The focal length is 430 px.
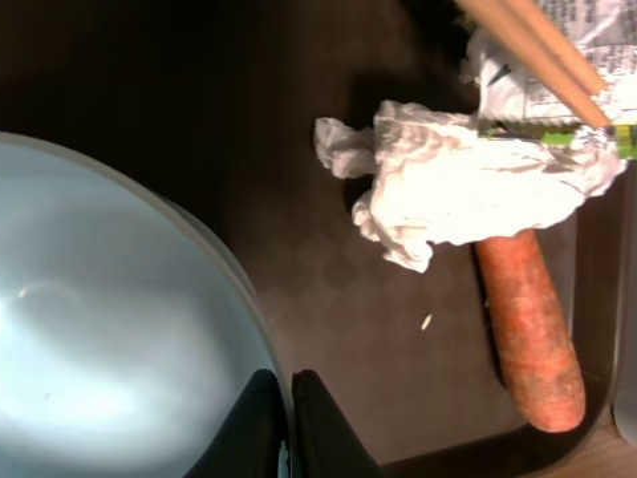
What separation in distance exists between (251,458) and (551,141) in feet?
0.382

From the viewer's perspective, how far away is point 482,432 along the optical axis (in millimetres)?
199

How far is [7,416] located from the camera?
120 millimetres

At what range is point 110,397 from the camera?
0.128 metres

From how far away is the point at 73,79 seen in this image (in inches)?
4.89

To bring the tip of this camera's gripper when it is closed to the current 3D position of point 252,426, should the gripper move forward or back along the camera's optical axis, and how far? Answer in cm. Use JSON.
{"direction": "back", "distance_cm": 2.7}

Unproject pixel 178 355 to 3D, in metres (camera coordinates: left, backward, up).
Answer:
(0.042, -0.127, -0.035)

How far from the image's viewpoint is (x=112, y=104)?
0.129 m

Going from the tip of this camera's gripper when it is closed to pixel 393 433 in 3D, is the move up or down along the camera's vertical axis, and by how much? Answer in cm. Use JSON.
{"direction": "down", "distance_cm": 4.7}

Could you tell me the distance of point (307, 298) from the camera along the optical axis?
0.526ft

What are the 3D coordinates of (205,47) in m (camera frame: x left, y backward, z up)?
(0.037, -0.137, 0.062)

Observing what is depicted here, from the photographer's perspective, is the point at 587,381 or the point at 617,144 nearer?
the point at 617,144

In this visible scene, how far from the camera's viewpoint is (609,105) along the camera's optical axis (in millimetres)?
121

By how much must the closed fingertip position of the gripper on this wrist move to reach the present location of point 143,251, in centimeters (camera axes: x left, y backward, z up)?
(4.0, -2.3, 3.0)

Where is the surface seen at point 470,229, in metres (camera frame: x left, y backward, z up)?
(-0.052, -0.153, 0.003)

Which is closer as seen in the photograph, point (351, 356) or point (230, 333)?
point (230, 333)

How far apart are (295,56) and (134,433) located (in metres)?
0.134

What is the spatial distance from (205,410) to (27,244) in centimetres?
7.1

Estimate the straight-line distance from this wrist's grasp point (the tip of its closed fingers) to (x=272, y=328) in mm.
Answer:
63

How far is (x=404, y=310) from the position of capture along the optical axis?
17.6 centimetres

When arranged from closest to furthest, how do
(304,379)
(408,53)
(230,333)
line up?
(304,379) → (230,333) → (408,53)

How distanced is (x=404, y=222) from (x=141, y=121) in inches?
3.57

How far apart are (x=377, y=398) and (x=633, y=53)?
0.139 m

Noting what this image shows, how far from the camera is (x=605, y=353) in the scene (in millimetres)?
208

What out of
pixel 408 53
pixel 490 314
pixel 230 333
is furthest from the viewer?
pixel 490 314

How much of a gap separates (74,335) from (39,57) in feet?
0.275

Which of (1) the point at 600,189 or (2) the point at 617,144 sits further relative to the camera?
(1) the point at 600,189
